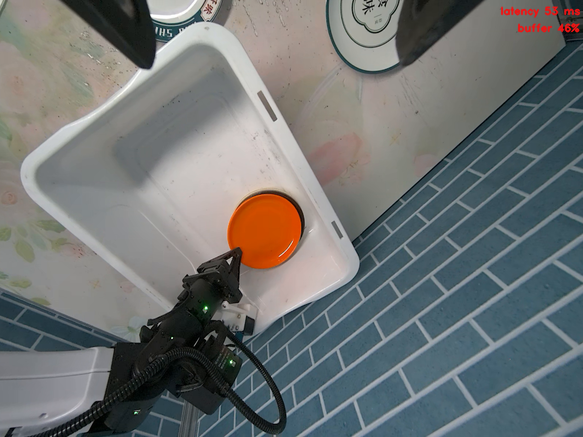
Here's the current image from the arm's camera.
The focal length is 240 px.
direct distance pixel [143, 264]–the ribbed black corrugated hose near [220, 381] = 21.0 centimetres.
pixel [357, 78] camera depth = 43.1 centimetres.
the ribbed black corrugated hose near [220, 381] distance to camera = 30.7 centimetres.
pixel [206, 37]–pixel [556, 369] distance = 51.0 centimetres.
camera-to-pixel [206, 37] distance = 24.5 centimetres.
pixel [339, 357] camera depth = 48.9 centimetres.
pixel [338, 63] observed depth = 41.2 centimetres.
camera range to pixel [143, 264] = 39.2 centimetres.
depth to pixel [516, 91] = 51.1 centimetres.
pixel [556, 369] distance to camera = 30.1 centimetres.
